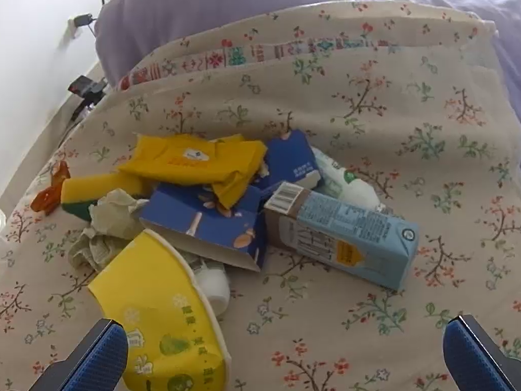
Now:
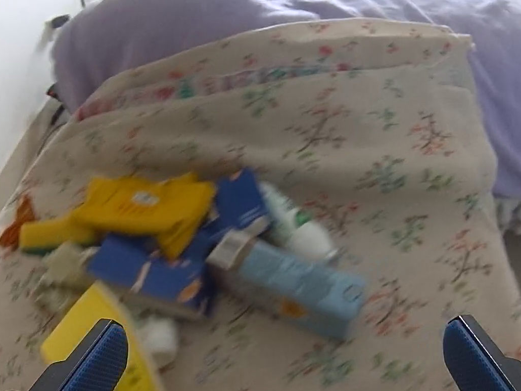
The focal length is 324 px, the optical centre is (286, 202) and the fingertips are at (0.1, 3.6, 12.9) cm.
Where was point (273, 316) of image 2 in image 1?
[325, 268]
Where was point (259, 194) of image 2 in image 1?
[311, 151]
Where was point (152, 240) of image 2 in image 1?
[205, 191]
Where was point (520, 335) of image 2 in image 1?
out of view
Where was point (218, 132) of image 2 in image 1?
[267, 97]
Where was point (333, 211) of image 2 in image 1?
[375, 177]
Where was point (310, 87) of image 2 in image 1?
[354, 59]
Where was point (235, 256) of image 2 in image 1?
[292, 202]
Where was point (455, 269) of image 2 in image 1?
[493, 229]
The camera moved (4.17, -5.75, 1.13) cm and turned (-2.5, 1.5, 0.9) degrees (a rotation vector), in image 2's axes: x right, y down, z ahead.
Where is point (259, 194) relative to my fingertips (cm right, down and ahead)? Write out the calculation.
In image 1: (311, 151)
Lens distortion: small
With the camera's turn undone = (311, 151) rotated by (2.5, -1.5, -0.9) degrees = (302, 136)
Parallax in y = 136 - 194 = -58 px
Pixels from centre = 136 - 202 = -66 px
Depth = (focal length * move down - pixels from centre * move ahead) / parallax = (324 * (-5.75) - (-66) * 1.13) / (-58) = (-1863 - (-74.58)) / (-58) = -1788.42 / (-58) = 30.8 cm
Right of the camera = (x - centre x) * depth / focal length = (259 - 286) * 30.8 / 324 = -2.6 cm
Down from the camera = (y - centre y) * depth / focal length = (194 - 202) * 30.8 / 324 = -0.8 cm
Offset = (right, down, depth) - fingertips = (-2.6, -0.8, 30.8) - (0.1, 3.6, 12.9) = (-2.7, -4.4, 17.9) cm
Between the fingers? no
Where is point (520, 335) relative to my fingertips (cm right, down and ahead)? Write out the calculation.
In image 1: out of view, so can't triangulate
Depth by eye: about 22.0 cm
Right of the camera: about 21.3 cm
Down from the camera: about 12.1 cm
Offset = (right, down, depth) - fingertips = (21.3, 12.1, 22.0) - (0.1, 3.6, 12.9) = (21.2, 8.5, 9.1) cm
Between the fingers? no
